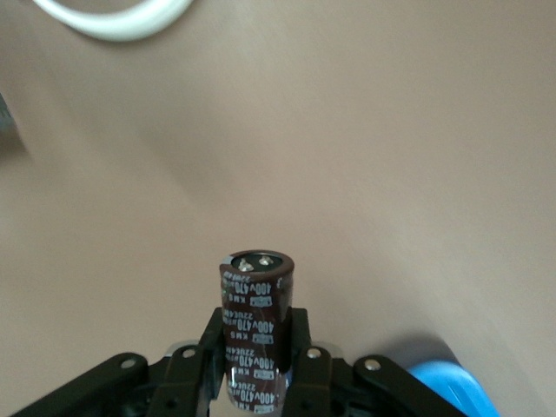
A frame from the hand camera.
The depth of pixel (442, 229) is 12 in.
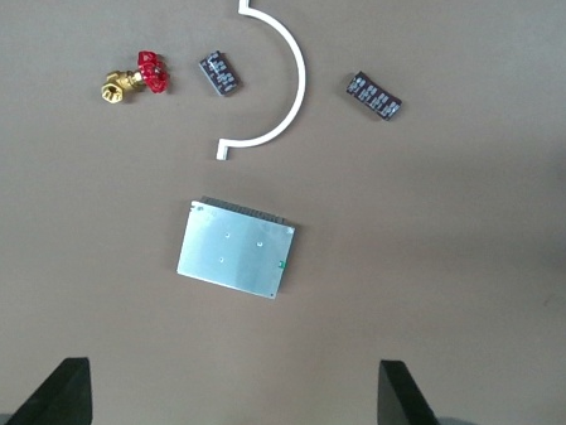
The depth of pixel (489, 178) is 24 in.
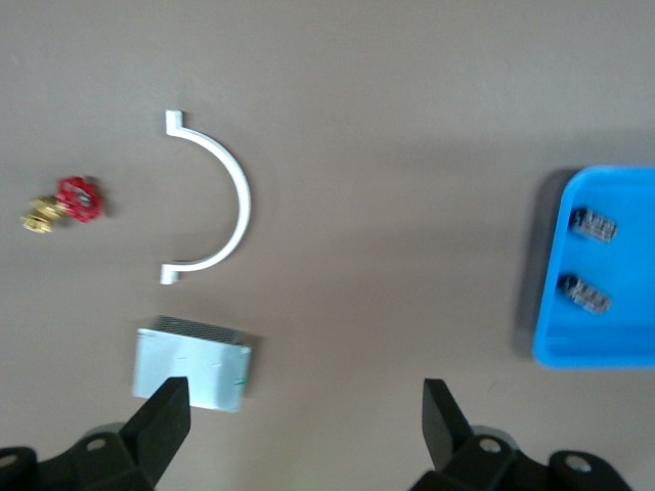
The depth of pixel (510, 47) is 17 in.
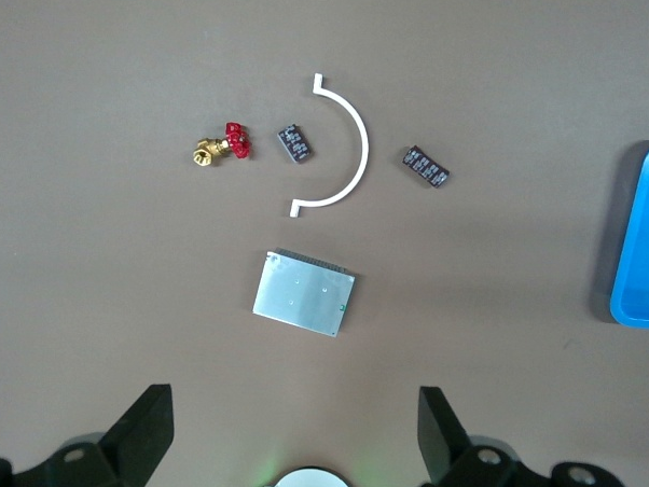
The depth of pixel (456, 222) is 24 in.
